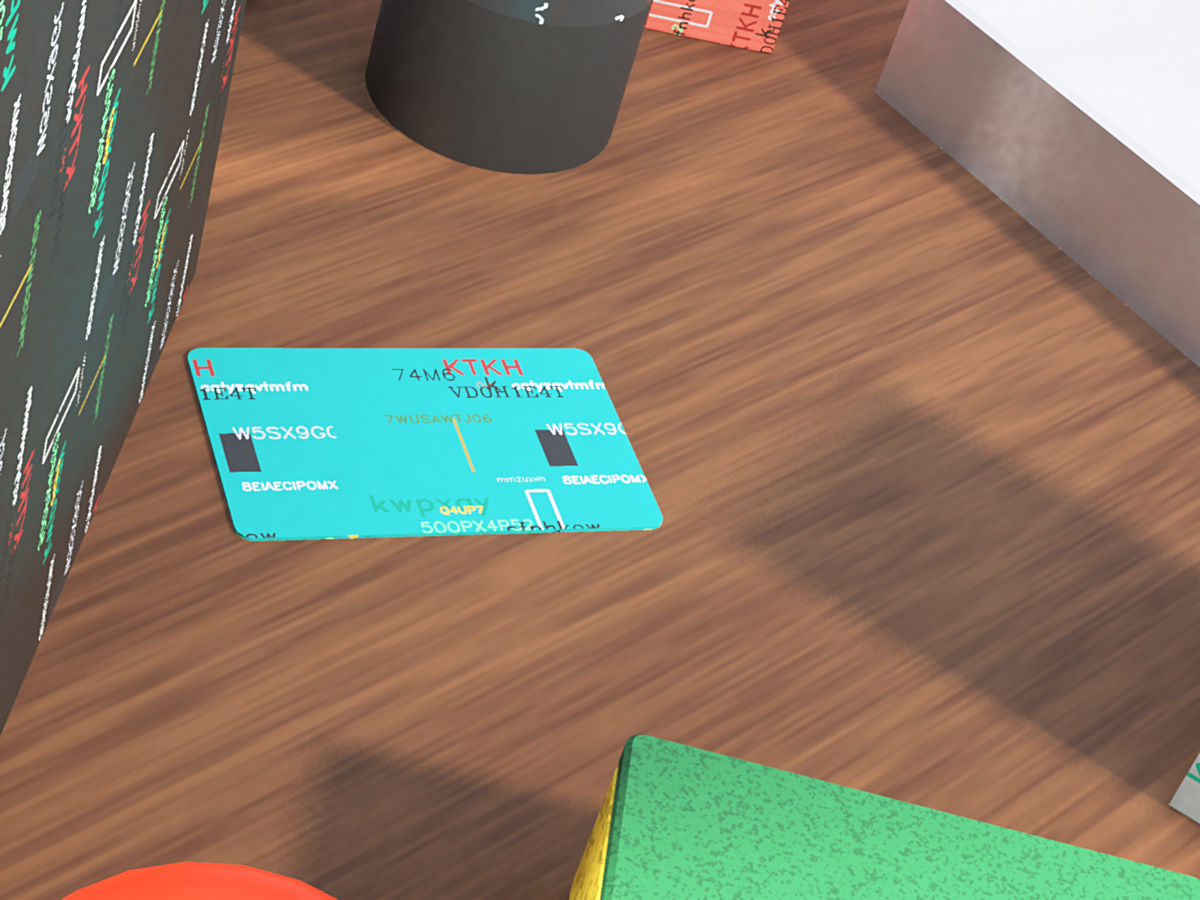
Need the closer of the card at (x=417, y=442) and the spot at (x=1183, y=144) to the camera.
card at (x=417, y=442)
What distance is the spot at (x=560, y=86) from the camera at, in cm? Just the number.
56.3
how far away is the card at (x=417, y=442) from the spot at (x=692, y=518)
Use cm. Just the number.
5.6
how far the spot at (x=560, y=86) from the spot at (x=1183, y=144)
Use cm. Just the number.
18.7
Report the depth value at the spot at (x=554, y=337). Use cm. Just the number.
53.4
Order the spot at (x=927, y=89) and the spot at (x=692, y=518) by distance to the camera: which is closest?
spot at (x=692, y=518)
Kindly provide the distance between the spot at (x=927, y=89) and the spot at (x=174, y=282). Use cm. Just the number.
22.6
